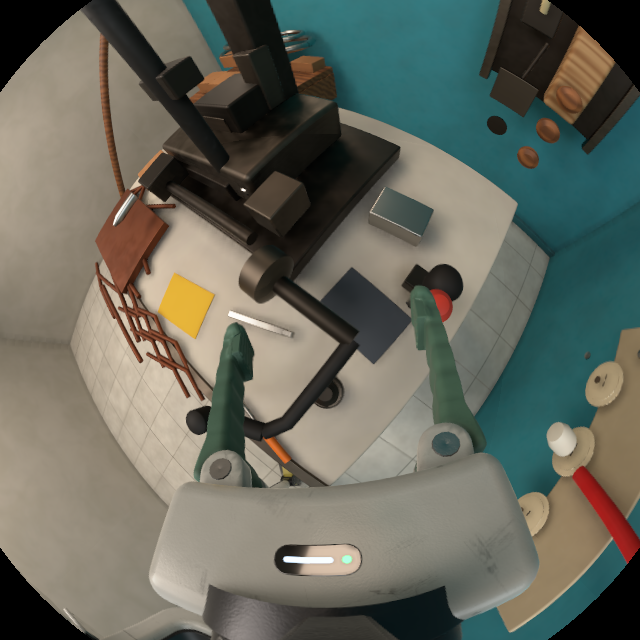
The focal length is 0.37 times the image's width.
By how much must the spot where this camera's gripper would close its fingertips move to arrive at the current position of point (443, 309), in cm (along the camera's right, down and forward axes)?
(10.6, -1.1, 1.9)

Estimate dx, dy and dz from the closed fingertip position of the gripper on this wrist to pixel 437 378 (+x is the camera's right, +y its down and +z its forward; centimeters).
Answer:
(4.4, 2.3, -8.7)

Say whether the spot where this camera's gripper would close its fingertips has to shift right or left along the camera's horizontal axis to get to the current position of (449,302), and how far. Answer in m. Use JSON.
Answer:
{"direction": "right", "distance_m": 0.114}

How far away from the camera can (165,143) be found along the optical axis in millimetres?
472

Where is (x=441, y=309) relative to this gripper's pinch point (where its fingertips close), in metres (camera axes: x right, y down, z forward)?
(0.104, -0.011, 0.019)

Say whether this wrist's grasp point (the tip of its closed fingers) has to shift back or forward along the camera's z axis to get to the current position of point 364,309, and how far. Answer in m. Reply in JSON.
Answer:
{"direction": "forward", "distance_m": 0.326}

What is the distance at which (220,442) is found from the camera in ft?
0.268

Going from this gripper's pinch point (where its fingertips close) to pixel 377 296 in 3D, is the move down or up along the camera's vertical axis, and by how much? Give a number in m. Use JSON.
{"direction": "up", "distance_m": 0.053}

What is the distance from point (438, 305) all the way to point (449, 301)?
14 millimetres

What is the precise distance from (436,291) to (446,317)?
26 mm

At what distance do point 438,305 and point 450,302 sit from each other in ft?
0.051

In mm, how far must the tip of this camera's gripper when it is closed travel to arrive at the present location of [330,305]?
340

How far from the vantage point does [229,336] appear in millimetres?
163

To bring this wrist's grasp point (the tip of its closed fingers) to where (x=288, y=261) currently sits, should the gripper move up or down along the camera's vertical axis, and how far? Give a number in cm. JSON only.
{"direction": "up", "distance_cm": 10.2}

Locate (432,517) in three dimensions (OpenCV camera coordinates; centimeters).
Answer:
(2.4, 4.3, 3.5)

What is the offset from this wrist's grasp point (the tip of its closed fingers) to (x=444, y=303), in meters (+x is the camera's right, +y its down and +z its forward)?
(0.108, -0.017, 0.019)

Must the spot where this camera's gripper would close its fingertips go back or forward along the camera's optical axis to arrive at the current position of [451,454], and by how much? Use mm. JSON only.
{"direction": "back", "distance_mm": 122}

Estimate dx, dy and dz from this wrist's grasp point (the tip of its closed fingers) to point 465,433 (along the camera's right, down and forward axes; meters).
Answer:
(0.040, 0.034, -0.117)

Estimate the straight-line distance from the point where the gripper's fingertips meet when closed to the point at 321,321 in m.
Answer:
0.194

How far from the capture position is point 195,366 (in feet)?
1.815
